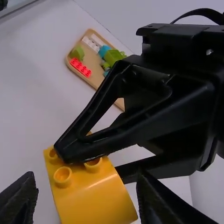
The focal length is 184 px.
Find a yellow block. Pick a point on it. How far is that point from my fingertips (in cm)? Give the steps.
Where the fingertips would meet: at (86, 181), depth ≈ 9.5 cm
Yellow block: at (94, 200), depth ≈ 7.9 cm
Ahead = object depth - fingertip depth = 7.9 - 9.5 = -1.6 cm
Right of the fingertips ≈ 0.3 cm
Down from the fingertips ≈ 0.3 cm
Total distance = sqrt(ahead^2 + right^2 + down^2) = sqrt((-1.6)^2 + 0.3^2 + 0.3^2) = 1.7 cm
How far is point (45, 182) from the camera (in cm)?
29.7
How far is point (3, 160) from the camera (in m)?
0.278
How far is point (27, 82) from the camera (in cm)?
37.9
